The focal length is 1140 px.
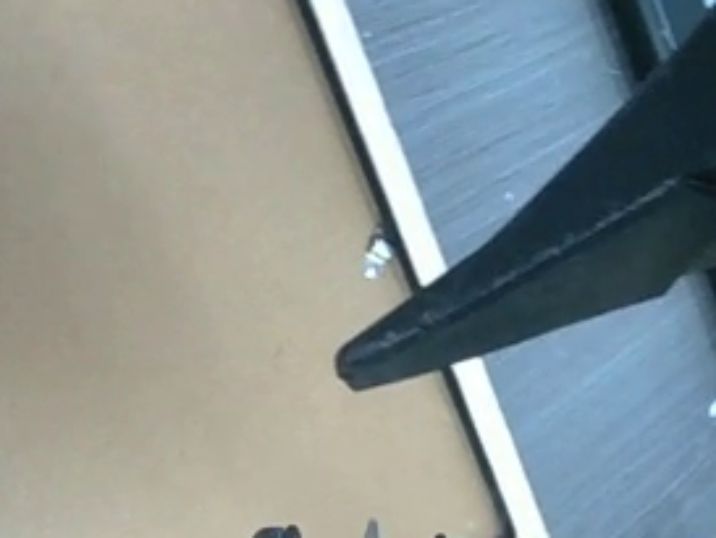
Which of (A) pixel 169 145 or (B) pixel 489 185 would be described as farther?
(B) pixel 489 185

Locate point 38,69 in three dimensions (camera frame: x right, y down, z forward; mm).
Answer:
(-97, -60, 357)

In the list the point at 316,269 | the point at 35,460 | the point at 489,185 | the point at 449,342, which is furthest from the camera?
the point at 489,185

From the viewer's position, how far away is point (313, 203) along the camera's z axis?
0.414 meters

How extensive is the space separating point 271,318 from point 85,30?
111 millimetres

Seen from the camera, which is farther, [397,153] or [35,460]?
[397,153]

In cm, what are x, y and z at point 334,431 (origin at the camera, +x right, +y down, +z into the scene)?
(-0.8, 5.9, 40.6)

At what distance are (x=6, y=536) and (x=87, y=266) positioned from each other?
3.39 inches

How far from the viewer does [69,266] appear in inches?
13.89

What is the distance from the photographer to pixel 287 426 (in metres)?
0.393

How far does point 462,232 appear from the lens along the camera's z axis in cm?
46.6

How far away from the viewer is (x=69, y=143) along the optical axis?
0.359 m

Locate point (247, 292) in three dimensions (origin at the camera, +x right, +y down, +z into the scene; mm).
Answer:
(-37, 9, 391)

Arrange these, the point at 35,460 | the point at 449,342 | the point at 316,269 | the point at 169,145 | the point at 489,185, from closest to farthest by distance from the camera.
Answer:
1. the point at 449,342
2. the point at 35,460
3. the point at 169,145
4. the point at 316,269
5. the point at 489,185

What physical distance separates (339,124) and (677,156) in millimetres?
275

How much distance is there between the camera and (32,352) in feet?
1.118

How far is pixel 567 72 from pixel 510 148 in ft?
0.179

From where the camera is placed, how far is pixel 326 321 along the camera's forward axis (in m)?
0.410

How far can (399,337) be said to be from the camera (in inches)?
7.48

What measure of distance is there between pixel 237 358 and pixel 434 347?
199 millimetres

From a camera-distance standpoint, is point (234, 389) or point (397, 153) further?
point (397, 153)

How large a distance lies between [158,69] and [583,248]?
0.794 feet

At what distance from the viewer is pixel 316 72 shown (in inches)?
16.80
